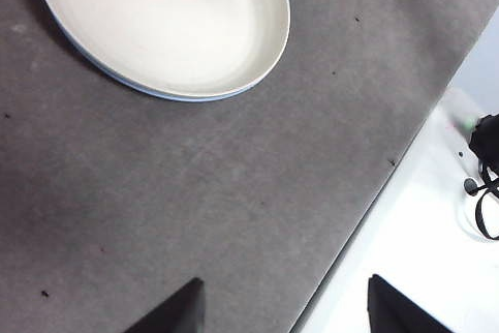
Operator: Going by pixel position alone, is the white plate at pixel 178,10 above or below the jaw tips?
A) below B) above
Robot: B
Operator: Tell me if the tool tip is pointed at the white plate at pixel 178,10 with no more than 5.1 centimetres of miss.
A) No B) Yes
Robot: A
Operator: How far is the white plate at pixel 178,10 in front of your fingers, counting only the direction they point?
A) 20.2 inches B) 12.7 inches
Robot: B
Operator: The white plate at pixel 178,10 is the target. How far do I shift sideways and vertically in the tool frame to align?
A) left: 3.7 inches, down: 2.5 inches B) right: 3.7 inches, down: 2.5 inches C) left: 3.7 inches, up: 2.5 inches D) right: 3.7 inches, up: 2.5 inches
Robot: C
